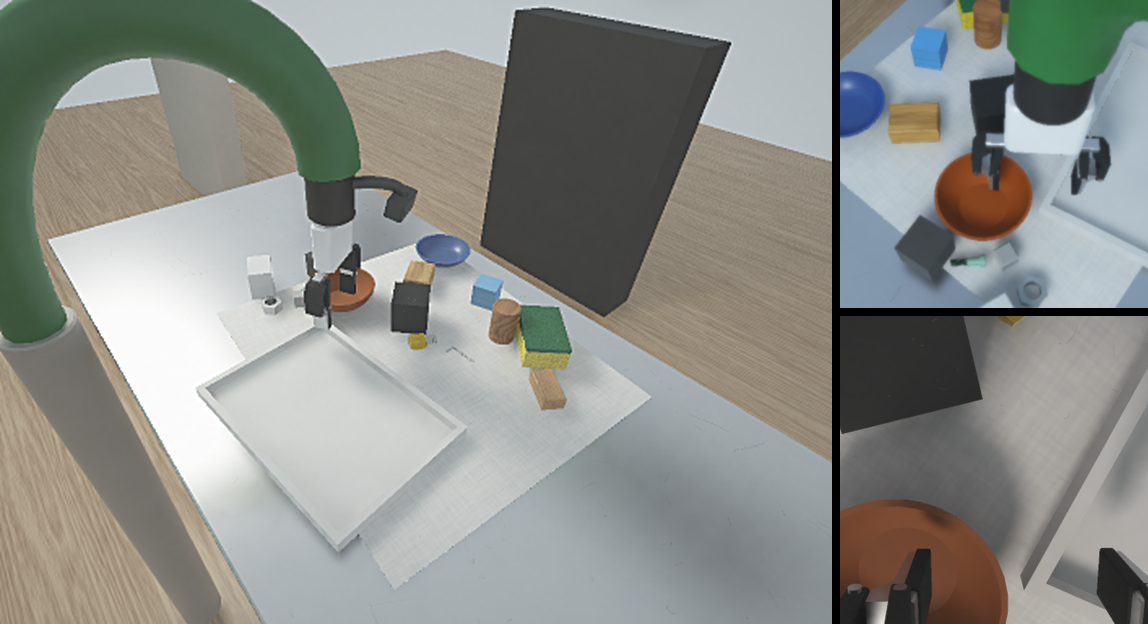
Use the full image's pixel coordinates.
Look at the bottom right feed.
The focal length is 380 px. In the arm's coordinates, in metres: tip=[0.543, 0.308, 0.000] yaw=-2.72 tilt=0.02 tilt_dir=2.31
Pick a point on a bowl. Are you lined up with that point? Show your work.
Bowl: pixel (881, 554)
Where the gripper would land: (1007, 542)
Error right in the image ≈ -0.064 m
Error up in the image ≈ -0.004 m
Image right, in the arm's axes = (cos(yaw), sin(yaw)) = (cos(-2.72), sin(-2.72)) = (-0.912, -0.409)
Image up, in the arm's axes = (-sin(yaw), cos(yaw)) = (0.409, -0.912)
Move = error right × image right + error up × image up = -0.064 × (-0.912, -0.409) + (-0.004) × (0.409, -0.912) = (0.057, 0.030) m
Goal = tip + move = (0.543, 0.308) + (0.057, 0.030) = (0.600, 0.338) m
Length of the move = √(0.057² + 0.030²) = 0.064 m
Lined up (within 0.02 m)? 0.064 ≥ 0.02, so no
